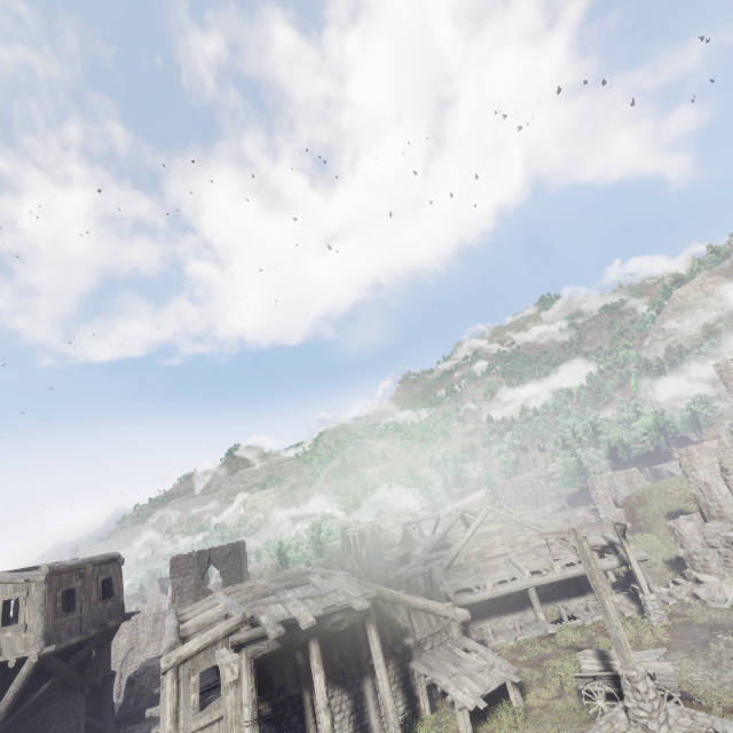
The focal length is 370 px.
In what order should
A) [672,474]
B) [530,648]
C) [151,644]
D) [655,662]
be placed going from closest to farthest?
1. [655,662]
2. [530,648]
3. [151,644]
4. [672,474]

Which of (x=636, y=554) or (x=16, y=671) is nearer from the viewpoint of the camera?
(x=16, y=671)

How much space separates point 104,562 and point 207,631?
34.4ft

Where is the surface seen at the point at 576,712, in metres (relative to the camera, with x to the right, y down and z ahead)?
(7.41, 12.22, 12.93)

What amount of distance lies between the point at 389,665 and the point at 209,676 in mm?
8704

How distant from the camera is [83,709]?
17.5 meters

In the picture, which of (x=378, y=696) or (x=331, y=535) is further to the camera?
(x=331, y=535)

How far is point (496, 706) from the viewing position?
14.3 m

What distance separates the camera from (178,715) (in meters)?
10.6

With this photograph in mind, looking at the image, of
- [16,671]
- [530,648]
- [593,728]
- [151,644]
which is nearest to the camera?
[593,728]

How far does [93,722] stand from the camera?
19.1 m

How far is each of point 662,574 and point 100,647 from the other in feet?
107

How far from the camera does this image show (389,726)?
12.5 meters

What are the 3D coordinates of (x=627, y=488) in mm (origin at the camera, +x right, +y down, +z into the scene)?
(33147, 15517, 46625)

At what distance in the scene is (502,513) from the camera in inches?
957

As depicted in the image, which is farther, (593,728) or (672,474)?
(672,474)

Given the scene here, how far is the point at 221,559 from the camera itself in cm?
3534

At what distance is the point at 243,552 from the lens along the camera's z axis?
108 ft

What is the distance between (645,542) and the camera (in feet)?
93.7

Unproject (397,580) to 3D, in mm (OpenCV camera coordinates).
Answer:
(3682, 24970, 42844)

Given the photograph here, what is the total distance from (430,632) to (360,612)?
16.6 ft

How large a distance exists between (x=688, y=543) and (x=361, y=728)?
2021 centimetres

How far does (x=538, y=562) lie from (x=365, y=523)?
1527 inches
